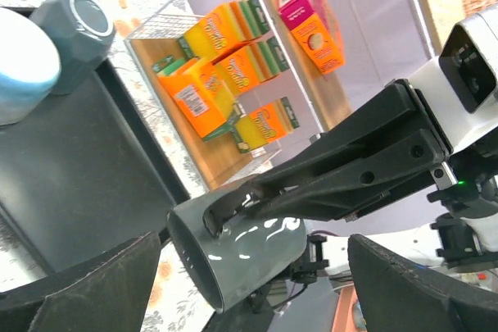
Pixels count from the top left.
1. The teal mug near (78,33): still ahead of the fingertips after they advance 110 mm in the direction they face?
yes
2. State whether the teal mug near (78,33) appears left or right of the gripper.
left
